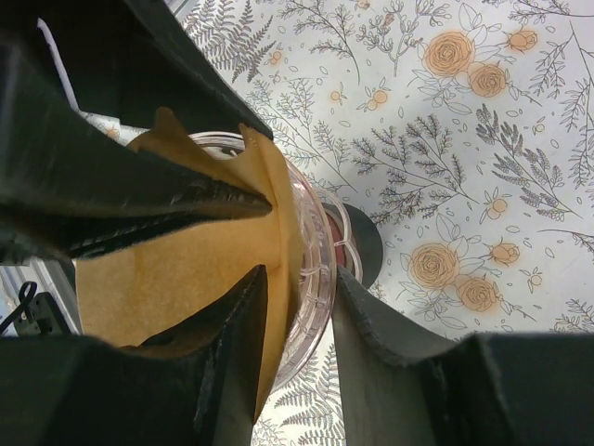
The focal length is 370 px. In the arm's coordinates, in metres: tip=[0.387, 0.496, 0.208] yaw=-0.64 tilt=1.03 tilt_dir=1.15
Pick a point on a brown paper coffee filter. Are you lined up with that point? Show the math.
Brown paper coffee filter: pixel (139, 290)
Spot straight below the gripper: (296, 274)
Offset right in the picture ≈ -0.075 m
Offset up in the picture ≈ -0.008 m
Picture right, in the arm's axes = (cos(yaw), sin(yaw)) = (cos(-0.64), sin(-0.64)) = (0.802, -0.597)
Picture up, in the arm's axes = (-sin(yaw), cos(yaw)) = (0.597, 0.802)
Move = offset right × picture right + offset up × picture up = -0.075 × (0.802, -0.597) + (-0.008) × (0.597, 0.802) = (-0.065, 0.038) m
Goal = tip + move = (0.387, 0.496) + (-0.065, 0.038) = (0.322, 0.534) m
Distance to move = √((-0.065)² + 0.038²) = 0.075 m
Lined up (within 0.02 m)? 0.075 ≥ 0.02, so no
